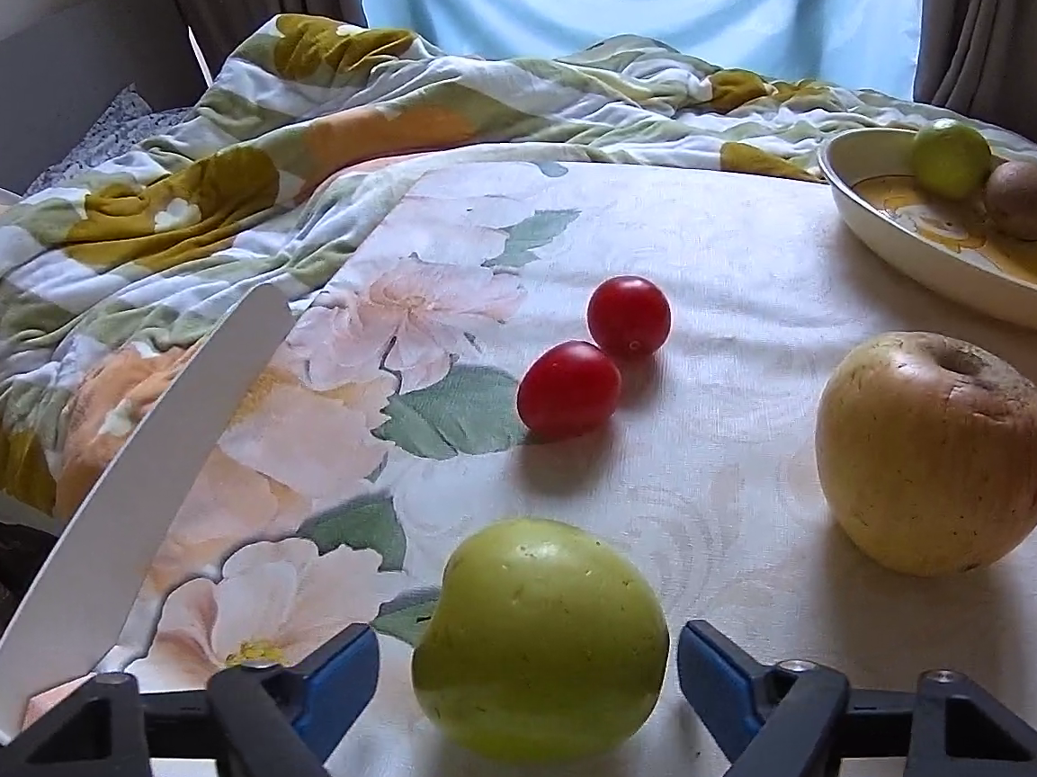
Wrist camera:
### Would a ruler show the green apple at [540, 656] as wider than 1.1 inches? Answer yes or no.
Yes

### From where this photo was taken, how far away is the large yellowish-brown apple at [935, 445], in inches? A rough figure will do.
5 inches

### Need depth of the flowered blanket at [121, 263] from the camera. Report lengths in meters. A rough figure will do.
0.70 meters

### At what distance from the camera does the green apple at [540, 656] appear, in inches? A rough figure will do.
5 inches

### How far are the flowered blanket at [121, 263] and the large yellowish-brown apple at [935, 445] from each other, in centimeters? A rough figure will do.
87 centimeters

